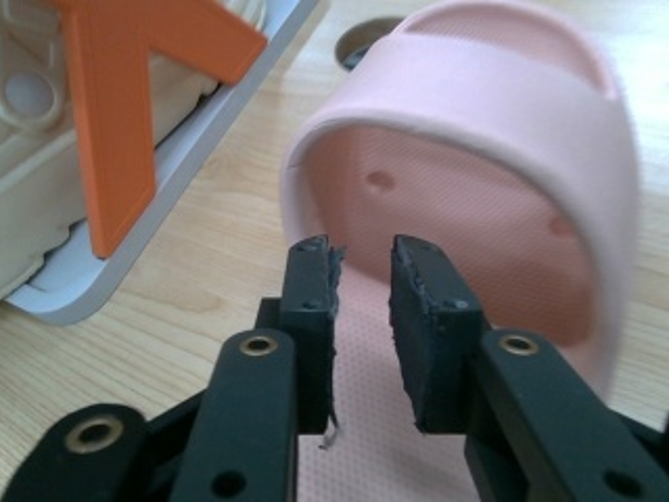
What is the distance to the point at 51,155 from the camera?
17.6 cm

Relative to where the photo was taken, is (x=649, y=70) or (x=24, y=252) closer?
(x=24, y=252)

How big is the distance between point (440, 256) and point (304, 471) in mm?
87

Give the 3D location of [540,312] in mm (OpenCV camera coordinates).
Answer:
(67, 20, 148)

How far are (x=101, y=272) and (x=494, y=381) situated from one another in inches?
6.53

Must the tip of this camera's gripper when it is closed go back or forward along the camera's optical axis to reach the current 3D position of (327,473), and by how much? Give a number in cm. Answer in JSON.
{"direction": "forward", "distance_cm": 2.7}

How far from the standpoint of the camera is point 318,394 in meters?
0.08

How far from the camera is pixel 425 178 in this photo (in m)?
0.17

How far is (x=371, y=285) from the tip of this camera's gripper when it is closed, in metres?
0.06

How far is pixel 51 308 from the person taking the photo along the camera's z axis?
0.18m

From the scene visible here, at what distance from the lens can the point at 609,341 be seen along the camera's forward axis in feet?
0.34

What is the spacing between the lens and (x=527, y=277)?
0.503 feet

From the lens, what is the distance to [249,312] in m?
0.17

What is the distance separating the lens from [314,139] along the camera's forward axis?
4.26 inches

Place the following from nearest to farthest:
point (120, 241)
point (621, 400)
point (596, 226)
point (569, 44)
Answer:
point (596, 226) < point (621, 400) < point (569, 44) < point (120, 241)

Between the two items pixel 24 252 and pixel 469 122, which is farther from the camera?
pixel 24 252

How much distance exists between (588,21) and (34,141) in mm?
255

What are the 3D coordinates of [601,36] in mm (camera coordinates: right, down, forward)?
(127, -102, 217)

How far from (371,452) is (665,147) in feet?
0.53

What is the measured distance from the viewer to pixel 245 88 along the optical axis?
236mm

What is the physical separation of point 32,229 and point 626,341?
0.718 feet

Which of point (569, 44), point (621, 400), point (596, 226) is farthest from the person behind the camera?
point (569, 44)

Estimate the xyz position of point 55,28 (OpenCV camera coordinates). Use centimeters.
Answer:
(-10.2, -8.1, 16.2)

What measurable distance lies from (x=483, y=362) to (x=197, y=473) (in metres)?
0.04

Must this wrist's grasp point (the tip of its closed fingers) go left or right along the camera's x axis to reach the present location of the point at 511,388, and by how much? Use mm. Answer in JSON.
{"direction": "right", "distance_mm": 18}

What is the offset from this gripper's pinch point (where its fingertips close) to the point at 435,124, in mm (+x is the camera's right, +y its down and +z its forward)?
(14, -32, -20)

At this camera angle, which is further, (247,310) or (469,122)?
(247,310)
